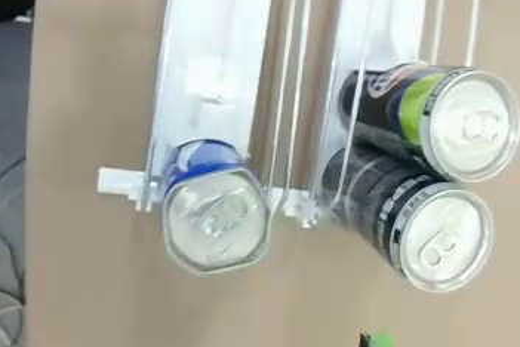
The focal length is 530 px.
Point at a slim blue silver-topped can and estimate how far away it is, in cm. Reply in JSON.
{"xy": [217, 217], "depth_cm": 24.1}
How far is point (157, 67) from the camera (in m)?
0.357
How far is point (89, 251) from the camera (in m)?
0.390
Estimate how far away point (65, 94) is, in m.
0.359
